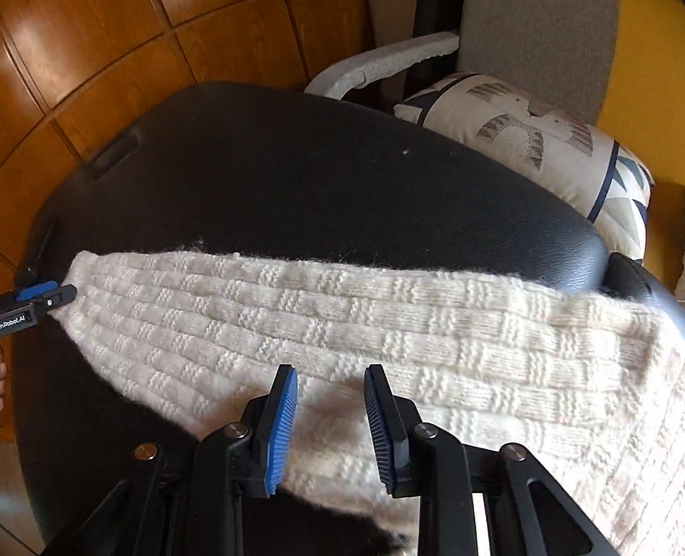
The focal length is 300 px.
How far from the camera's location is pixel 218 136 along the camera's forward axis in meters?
0.323

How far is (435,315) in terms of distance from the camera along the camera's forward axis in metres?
0.137

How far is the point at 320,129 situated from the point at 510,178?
0.188m

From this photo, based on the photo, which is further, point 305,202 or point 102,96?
point 102,96

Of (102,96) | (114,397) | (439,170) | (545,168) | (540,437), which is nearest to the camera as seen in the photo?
(540,437)

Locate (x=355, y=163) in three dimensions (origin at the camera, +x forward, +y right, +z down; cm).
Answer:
(24.1, 1.1, -9.5)

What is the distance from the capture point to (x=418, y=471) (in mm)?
66

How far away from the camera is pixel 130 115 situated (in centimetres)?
56.6

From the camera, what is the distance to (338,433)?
11.5 cm

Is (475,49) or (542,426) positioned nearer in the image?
(542,426)

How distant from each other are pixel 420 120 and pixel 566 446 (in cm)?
50.4

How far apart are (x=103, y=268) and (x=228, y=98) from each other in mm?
337

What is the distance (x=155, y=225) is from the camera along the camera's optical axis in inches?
9.78

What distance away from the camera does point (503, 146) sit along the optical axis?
0.382 meters

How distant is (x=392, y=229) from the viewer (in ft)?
0.646

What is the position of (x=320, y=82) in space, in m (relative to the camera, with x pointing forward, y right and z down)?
(0.425, -0.033, -0.323)

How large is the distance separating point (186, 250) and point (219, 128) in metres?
0.213

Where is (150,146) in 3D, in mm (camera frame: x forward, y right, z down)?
(370, -294, -210)

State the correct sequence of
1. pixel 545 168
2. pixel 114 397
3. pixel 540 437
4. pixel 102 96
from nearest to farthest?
pixel 540 437 < pixel 114 397 < pixel 545 168 < pixel 102 96

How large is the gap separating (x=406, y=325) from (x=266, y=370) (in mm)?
71

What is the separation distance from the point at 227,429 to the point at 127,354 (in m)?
0.149

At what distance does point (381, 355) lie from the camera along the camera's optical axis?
0.132 meters

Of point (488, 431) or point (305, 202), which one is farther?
point (305, 202)
